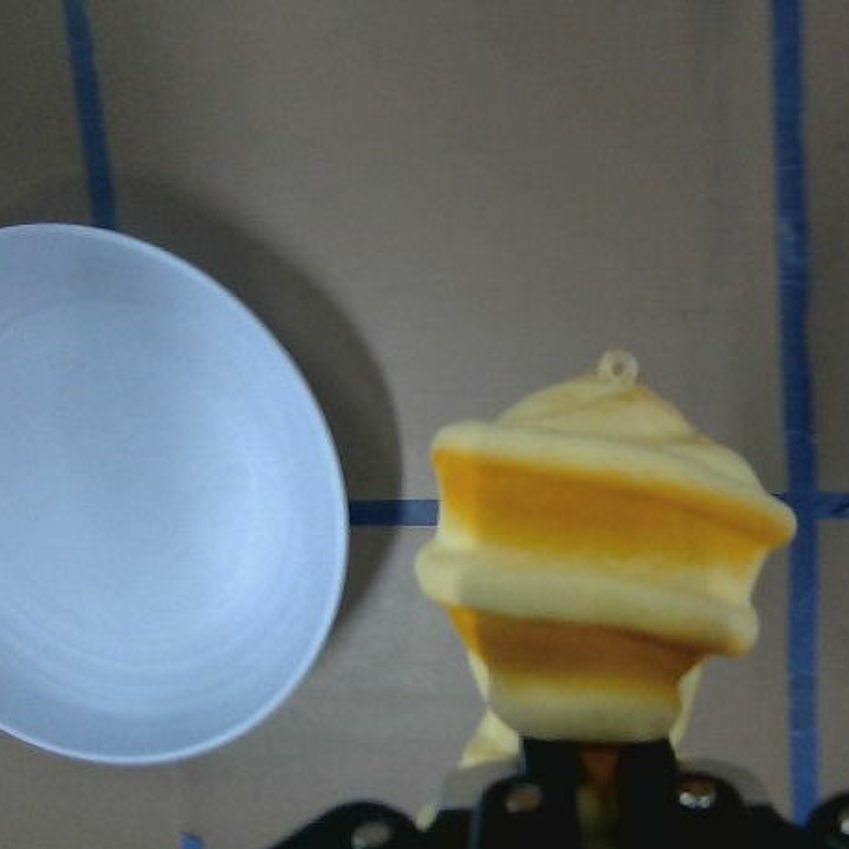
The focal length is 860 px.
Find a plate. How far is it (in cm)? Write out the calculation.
Location: (134, 500)
Endpoints: (134, 240), (134, 762)
Size in the image = 762 − 240 = 522 px
Actual size ≈ 19.6 cm
Depth = focal length × actual size ÷ size in the image = 860 × 19.6 ÷ 522 = 32.3 cm
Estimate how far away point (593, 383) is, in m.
0.15
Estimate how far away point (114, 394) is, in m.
0.33
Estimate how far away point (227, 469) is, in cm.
32.5
